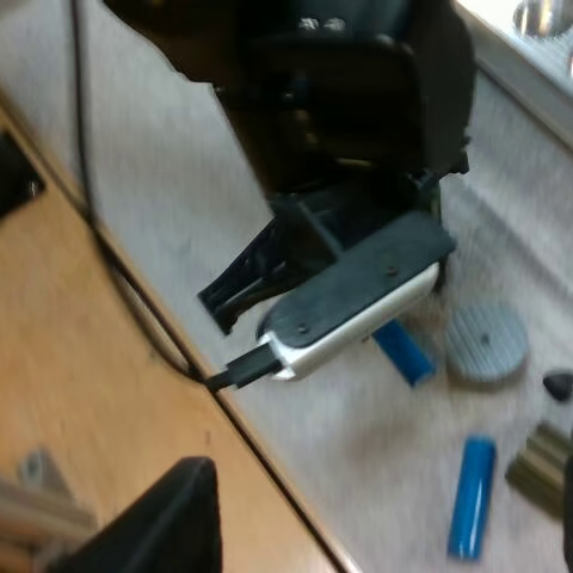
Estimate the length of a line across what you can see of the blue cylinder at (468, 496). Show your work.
Actual size ≈ 1.8 cm
Edges: (456, 495), (489, 500)
Apparent size = √((489 - 456)² + (500 - 495)²) = 33 px
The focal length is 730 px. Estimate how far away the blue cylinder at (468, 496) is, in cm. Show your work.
Depth = focal length × actual size / apparent size = 730 × 1.8 / 33 = 39.8 cm
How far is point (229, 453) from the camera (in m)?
0.451
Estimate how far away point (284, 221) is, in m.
0.324
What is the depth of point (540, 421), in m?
0.403
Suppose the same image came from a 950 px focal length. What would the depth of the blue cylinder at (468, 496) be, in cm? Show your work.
Depth = focal length × actual size / apparent size = 950 × 1.8 / 33 = 51.8 cm
